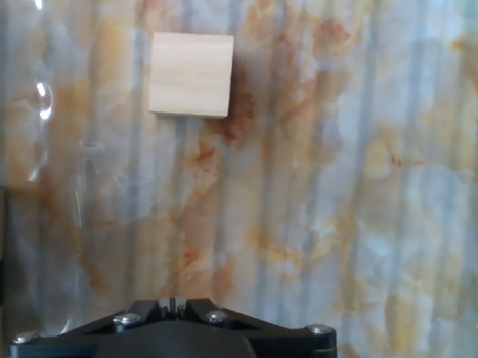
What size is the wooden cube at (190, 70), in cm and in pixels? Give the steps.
Actual size ≈ 5.9 cm
Opposite edges: (187, 114), (193, 33)
Size in pixels = √((193 − 187)² + (114 − 33)²) = 81 px
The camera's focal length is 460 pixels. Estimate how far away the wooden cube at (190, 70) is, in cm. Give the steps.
Depth = focal length × actual size ÷ size in pixels = 460 × 5.9 ÷ 81 = 33.5 cm
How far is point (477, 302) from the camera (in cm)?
41.6
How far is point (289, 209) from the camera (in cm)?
41.1
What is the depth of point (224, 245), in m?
0.416
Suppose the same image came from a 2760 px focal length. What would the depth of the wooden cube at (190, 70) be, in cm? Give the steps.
Depth = focal length × actual size ÷ size in pixels = 2760 × 5.9 ÷ 81 = 201.0 cm
